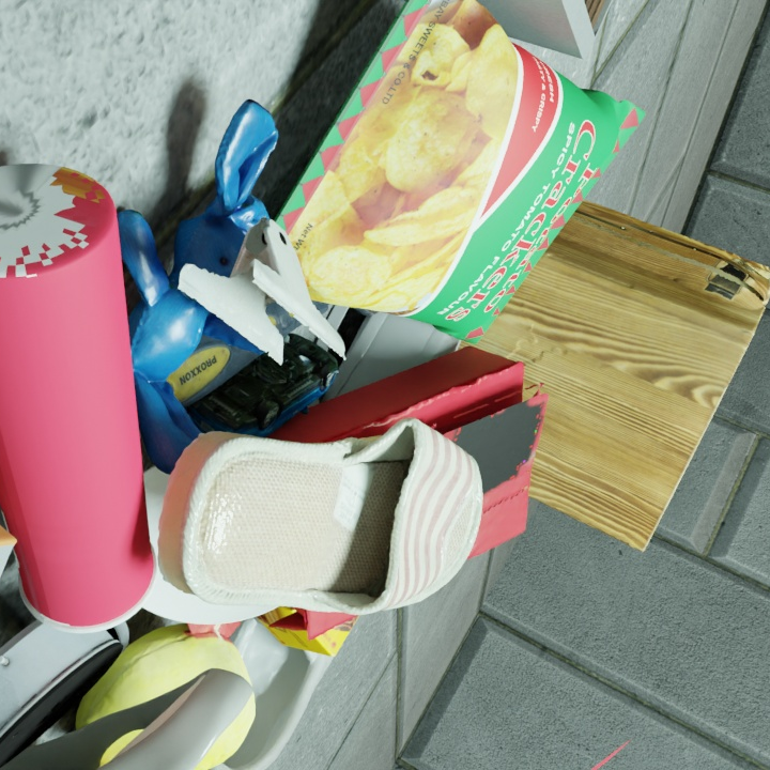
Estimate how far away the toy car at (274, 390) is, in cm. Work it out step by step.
Endpoints: (207, 431), (326, 347)
Actual span ≈ 9.1 cm
Span in pixels = √((326 − 207)² + (431 − 347)²) = 146 px
Focal length ≈ 980 px
Depth = focal length × actual span ÷ span in pixels = 980 × 9.1 ÷ 146 = 61.1 cm
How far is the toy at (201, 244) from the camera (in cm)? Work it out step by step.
Endpoints: (253, 101), (166, 472)
Actual span ≈ 18.8 cm
Span in pixels = √((253 − 166)² + (472 − 101)²) = 381 px
Depth = focal length × actual span ÷ span in pixels = 980 × 18.8 ÷ 381 = 48.4 cm
